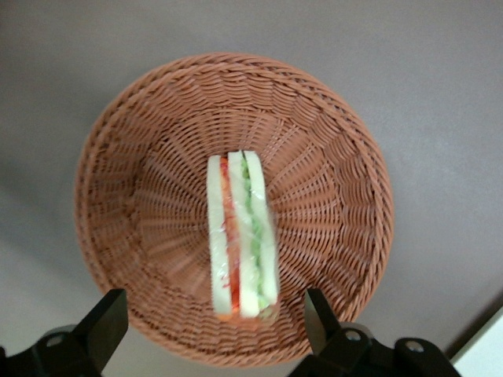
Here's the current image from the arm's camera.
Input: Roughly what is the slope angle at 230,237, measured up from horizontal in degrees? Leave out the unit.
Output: 51
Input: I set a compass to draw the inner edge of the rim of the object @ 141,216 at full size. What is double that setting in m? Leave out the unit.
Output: 0.272
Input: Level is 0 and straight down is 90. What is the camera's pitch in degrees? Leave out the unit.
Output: 76
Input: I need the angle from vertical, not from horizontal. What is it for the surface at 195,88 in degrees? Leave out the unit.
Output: 33
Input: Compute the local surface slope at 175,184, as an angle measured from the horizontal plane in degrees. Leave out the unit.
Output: 3
